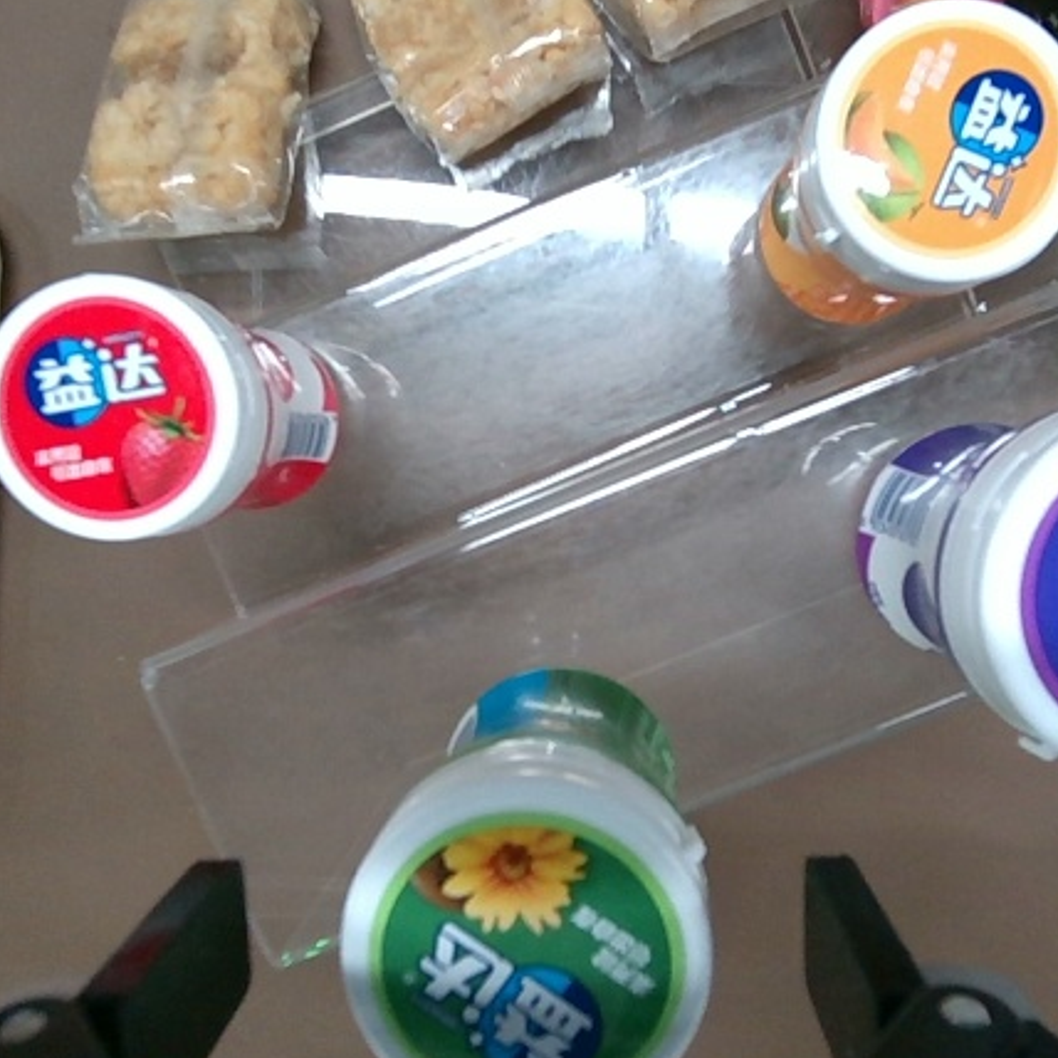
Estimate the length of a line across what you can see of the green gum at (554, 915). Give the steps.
Actual size ≈ 5.4 cm
Edge pixels: (399, 804), (700, 1020)
Size in pixels = √((700 - 399)² + (1020 - 804)²) = 370 px
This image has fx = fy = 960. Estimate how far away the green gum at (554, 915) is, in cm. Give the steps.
Depth = focal length × actual size / size in pixels = 960 × 5.4 / 370 = 14.0 cm
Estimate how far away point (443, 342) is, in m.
0.354
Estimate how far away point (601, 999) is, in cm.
13.6
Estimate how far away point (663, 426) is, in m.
0.351
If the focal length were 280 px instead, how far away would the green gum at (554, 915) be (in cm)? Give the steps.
Depth = focal length × actual size / size in pixels = 280 × 5.4 / 370 = 4.1 cm
